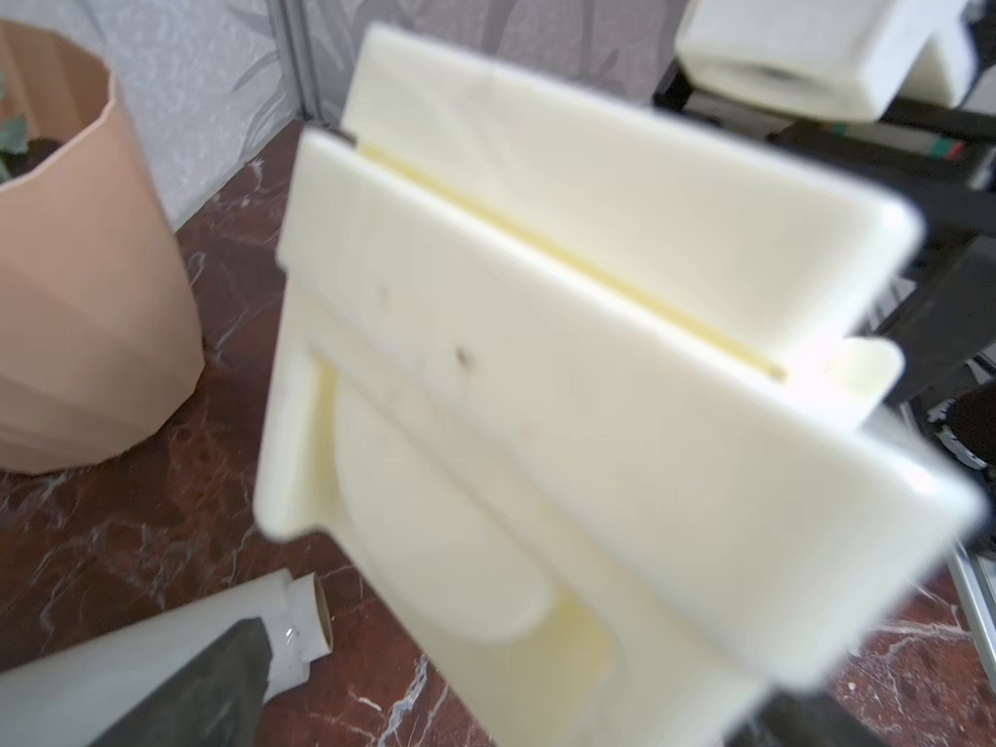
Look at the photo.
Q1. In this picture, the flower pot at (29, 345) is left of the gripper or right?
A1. left

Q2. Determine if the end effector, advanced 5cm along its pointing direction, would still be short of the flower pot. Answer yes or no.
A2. yes

